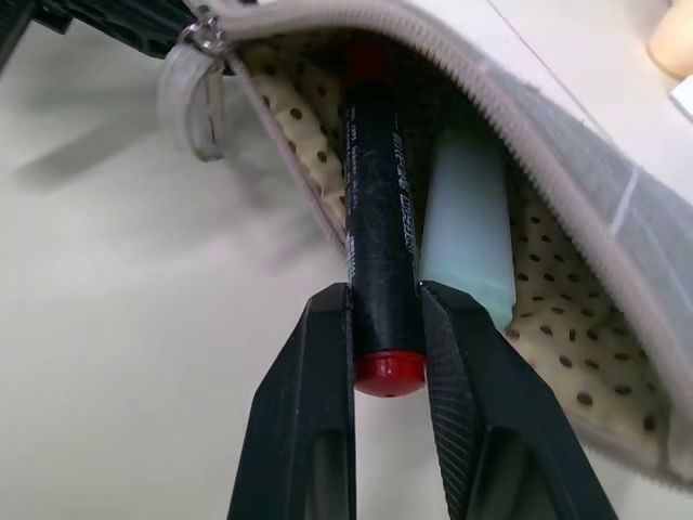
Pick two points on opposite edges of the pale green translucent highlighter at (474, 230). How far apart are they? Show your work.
Real span ~ 2.5 cm
Opposite edges: (423, 230), (509, 230)
Apparent span = 509 - 423 = 86 px
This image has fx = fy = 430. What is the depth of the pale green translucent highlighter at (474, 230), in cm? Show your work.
Depth = focal length * real span / apparent span = 430 * 2.5 / 86 = 12.5 cm
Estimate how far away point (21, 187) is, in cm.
14.1
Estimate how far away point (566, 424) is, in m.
0.059
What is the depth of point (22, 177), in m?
0.143
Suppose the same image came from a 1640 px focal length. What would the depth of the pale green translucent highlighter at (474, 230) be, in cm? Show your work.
Depth = focal length * real span / apparent span = 1640 * 2.5 / 86 = 47.7 cm
